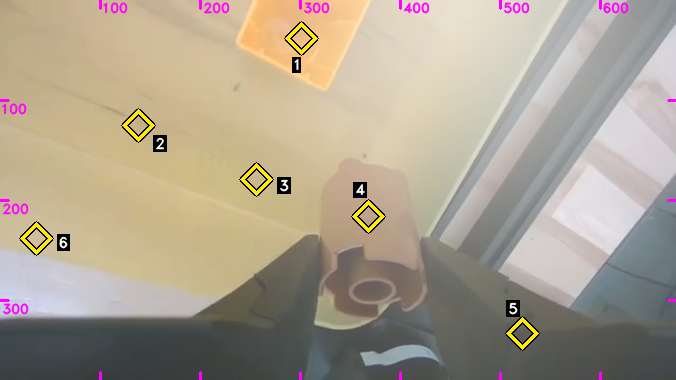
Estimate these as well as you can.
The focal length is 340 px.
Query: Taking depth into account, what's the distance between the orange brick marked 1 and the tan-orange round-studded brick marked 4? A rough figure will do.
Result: 99 mm.
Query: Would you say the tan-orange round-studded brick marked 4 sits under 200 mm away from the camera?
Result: Yes.
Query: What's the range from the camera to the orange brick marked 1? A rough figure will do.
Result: 155 mm.
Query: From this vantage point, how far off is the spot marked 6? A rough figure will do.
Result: 159 mm.
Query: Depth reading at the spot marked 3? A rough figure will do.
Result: 177 mm.
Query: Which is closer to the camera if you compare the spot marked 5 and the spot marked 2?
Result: The spot marked 5.
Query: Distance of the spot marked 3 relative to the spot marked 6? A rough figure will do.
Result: 104 mm.
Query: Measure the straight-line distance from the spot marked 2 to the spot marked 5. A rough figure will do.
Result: 164 mm.
